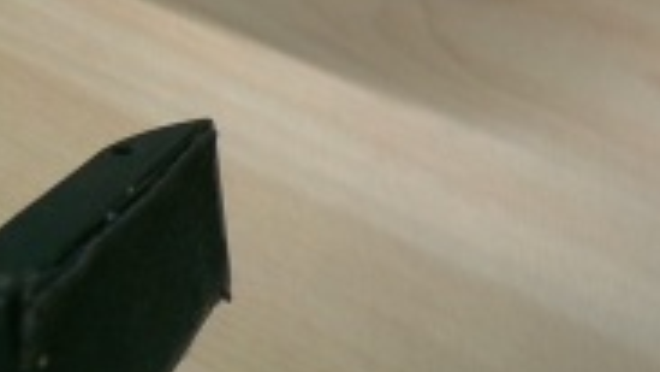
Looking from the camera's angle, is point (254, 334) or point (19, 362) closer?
point (19, 362)

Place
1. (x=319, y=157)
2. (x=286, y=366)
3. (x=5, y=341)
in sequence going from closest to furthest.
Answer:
(x=5, y=341)
(x=286, y=366)
(x=319, y=157)

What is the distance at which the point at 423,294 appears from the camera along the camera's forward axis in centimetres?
18.5

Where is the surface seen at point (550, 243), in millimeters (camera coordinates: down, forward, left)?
(14, 184, -53)

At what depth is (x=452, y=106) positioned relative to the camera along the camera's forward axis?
20.7 centimetres

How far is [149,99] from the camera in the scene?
0.742 ft

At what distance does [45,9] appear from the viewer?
0.249 metres

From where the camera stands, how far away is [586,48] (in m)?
0.207

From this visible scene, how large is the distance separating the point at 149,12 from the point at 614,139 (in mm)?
139

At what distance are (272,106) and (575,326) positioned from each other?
9.8cm

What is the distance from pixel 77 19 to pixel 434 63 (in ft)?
0.348

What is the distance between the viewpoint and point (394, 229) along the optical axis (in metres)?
0.194

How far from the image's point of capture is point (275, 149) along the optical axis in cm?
21.1

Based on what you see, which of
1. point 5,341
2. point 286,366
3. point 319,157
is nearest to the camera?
point 5,341

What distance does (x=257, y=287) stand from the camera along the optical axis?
0.639 ft

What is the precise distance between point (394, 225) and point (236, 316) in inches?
1.63

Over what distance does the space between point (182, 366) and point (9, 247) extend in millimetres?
122

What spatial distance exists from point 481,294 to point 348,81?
7.0 cm

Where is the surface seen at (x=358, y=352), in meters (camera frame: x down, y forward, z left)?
(0.037, 0.182, -0.007)

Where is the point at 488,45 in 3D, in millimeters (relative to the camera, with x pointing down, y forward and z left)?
(-39, 213, -44)

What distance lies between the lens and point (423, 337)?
0.181 metres

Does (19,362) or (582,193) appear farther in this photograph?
(582,193)
